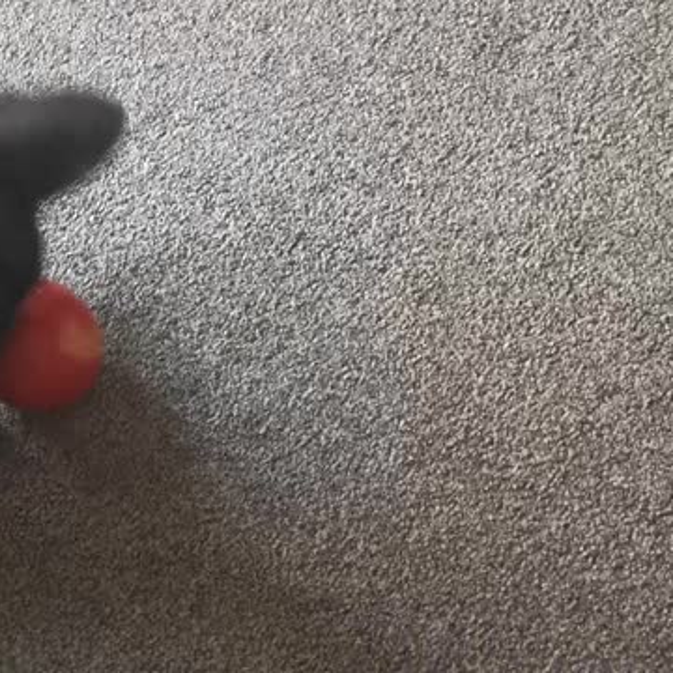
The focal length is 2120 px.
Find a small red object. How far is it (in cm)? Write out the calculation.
Pixel: (49, 352)
Edge pixels: (25, 410), (73, 294)
Apparent size = √((73 − 25)² + (410 − 294)²) = 126 px
Real size ≈ 7.0 cm
Depth = focal length × real size ÷ apparent size = 2120 × 7.0 ÷ 126 = 117.8 cm
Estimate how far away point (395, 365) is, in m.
1.248
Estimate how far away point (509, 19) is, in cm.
135.3
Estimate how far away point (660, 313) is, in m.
1.238
